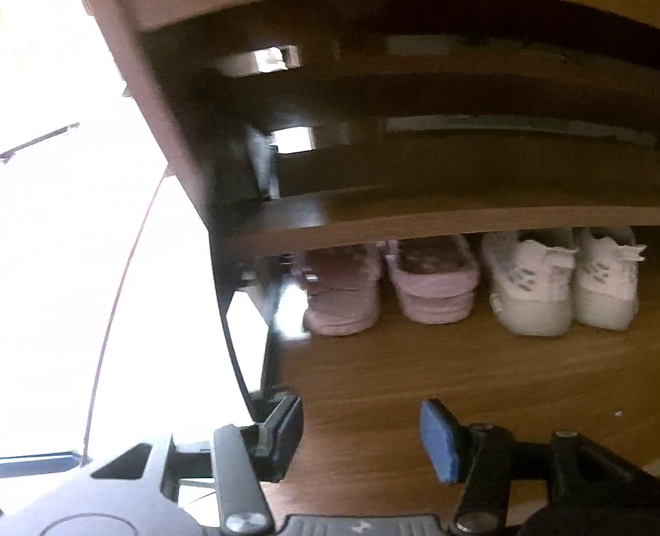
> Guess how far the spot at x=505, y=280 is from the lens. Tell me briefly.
The camera is separated from the spot at x=505, y=280 by 28.1cm.
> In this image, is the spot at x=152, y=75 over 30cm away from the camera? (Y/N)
N
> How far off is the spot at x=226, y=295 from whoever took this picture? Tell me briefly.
From the viewpoint of this photo, the spot at x=226, y=295 is 20.1cm away.
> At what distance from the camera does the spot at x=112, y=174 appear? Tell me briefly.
In this image, the depth of the spot at x=112, y=174 is roughly 29.4cm.
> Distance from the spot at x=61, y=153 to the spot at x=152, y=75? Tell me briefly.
The straight-line distance between the spot at x=152, y=75 and the spot at x=61, y=153 is 30.4cm.
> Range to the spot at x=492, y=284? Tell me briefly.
From where the picture was taken, the spot at x=492, y=284 is about 30.3cm away.
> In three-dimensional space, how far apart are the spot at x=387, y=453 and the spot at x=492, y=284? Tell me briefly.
The segment joining the spot at x=387, y=453 and the spot at x=492, y=284 has a length of 16.9cm.
